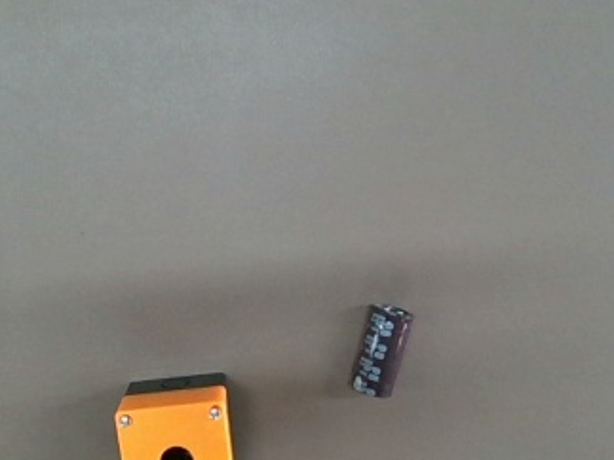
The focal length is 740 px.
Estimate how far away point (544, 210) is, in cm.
52.2
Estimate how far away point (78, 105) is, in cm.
49.0
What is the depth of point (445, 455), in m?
0.562
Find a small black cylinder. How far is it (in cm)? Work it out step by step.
Location: (386, 333)
Endpoints: (369, 396), (393, 306)
Size in the image = sqrt((393 - 369)^2 + (396 - 306)^2) = 93 px
True size ≈ 6.6 cm
Depth = focal length * true size / size in the image = 740 * 6.6 / 93 = 52.5 cm
